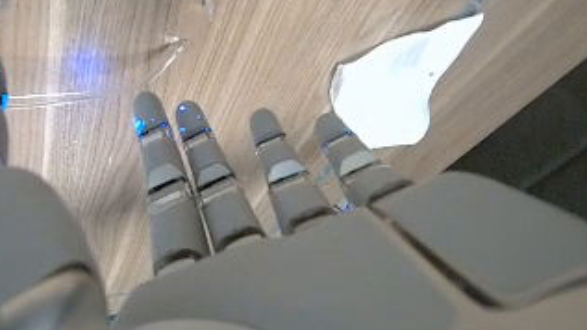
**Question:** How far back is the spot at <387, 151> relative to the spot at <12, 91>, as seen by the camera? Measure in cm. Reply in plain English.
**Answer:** The spot at <387, 151> is farther from the camera than the spot at <12, 91> by 34.8 cm.

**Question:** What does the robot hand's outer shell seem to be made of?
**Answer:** It seems to be made of smooth grey plastic or a similar hard material.

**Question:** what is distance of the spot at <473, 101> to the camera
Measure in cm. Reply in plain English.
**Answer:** Looking through the camera, the spot at <473, 101> is about 58.1 cm away.

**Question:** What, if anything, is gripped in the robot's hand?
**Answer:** nothing that can be seen

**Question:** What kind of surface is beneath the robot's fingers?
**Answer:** It is a flat, light brown surface with a wood-grain pattern.

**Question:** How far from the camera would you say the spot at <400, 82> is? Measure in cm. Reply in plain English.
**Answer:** The depth of the spot at <400, 82> is 43.6 cm.

